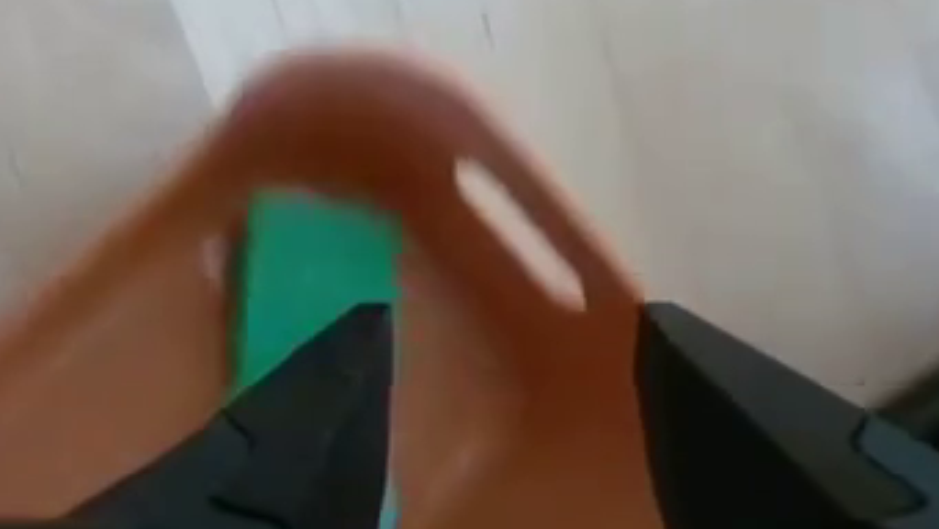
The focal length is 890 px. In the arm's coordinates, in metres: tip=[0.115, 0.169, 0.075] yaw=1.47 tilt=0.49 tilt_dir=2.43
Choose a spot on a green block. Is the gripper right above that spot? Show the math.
Green block: at (309, 287)
Where the gripper would land: (367, 282)
Offset right in the picture ≈ -0.012 m
Offset up in the picture ≈ 0.000 m
Picture right, in the arm's axes = (cos(yaw), sin(yaw)) = (cos(1.47), sin(1.47)) = (0.101, 0.995)
Picture up, in the arm's axes = (-sin(yaw), cos(yaw)) = (-0.995, 0.101)
Move = offset right · picture right + offset up · picture up = -0.012 · (0.101, 0.995) + 0.000 · (-0.995, 0.101) = (-0.001, -0.012) m
Goal = tip + move = (0.115, 0.169) + (-0.001, -0.012) = (0.114, 0.157) m
Length of the move = √((-0.001)² + (-0.012)²) = 0.012 m
Lined up (within 0.02 m)? 0.012 < 0.02, so yes
